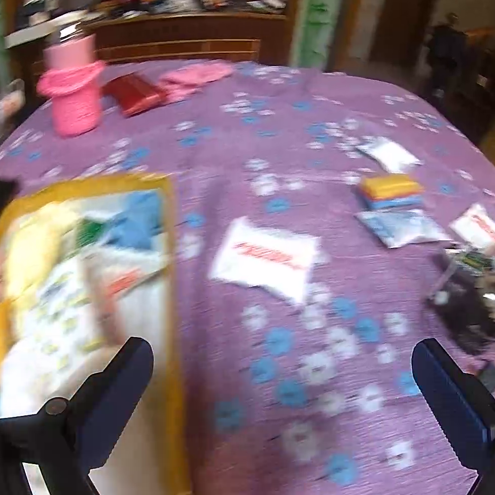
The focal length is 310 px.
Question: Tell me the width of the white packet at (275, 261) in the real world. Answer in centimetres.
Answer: about 8.0 cm

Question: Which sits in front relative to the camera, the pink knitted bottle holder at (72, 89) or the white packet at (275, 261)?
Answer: the white packet

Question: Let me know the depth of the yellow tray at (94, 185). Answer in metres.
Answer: about 0.248 m

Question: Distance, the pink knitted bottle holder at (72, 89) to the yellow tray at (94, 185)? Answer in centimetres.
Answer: about 20.3 cm

